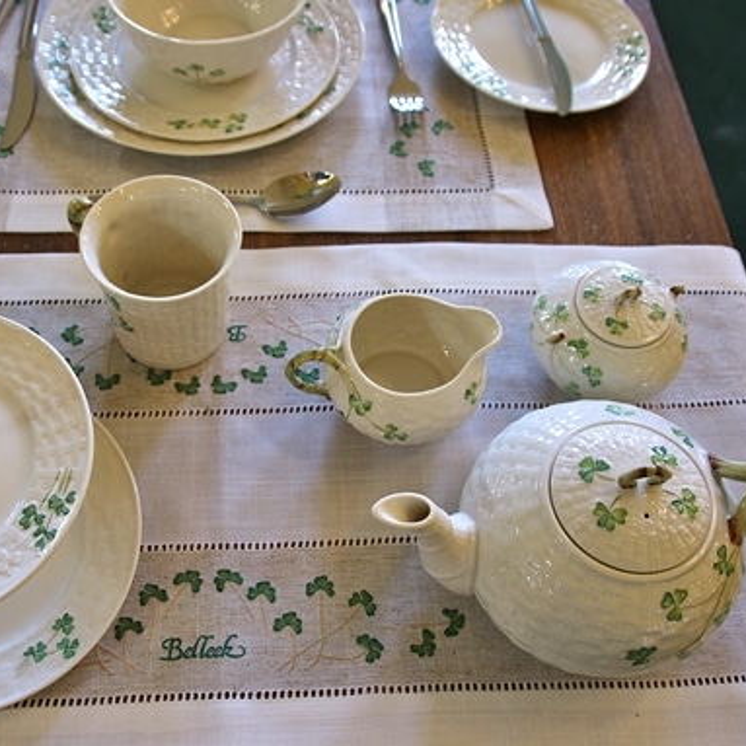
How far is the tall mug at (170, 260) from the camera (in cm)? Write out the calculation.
Opposite edges: (160, 175), (160, 369)
Real size across the view: about 15.9 cm
Apparent size = 369 - 175 = 194 px
Focal length: about 850 px
Distance from the camera = focal length * real size / apparent size = 850 * 15.9 / 194 = 69.7 cm
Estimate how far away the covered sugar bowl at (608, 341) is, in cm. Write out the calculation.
Opposite edges: (531, 333), (688, 333)
Real size across the view: about 12.4 cm
Apparent size = 688 - 531 = 157 px
Distance from the camera = focal length * real size / apparent size = 850 * 12.4 / 157 = 67.1 cm
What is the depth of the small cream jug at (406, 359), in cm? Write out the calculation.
Opposite edges: (284, 368), (487, 368)
Real size across the view: about 16.2 cm
Apparent size = 487 - 284 = 203 px
Distance from the camera = focal length * real size / apparent size = 850 * 16.2 / 203 = 67.8 cm
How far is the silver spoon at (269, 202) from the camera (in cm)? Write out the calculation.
Opposite edges: (67, 218), (340, 188)
Real size across the view: about 26.9 cm
Apparent size = sqrt((340 - 67)^2 + (218 - 188)^2) = 275 px
Distance from the camera = focal length * real size / apparent size = 850 * 26.9 / 275 = 83.1 cm
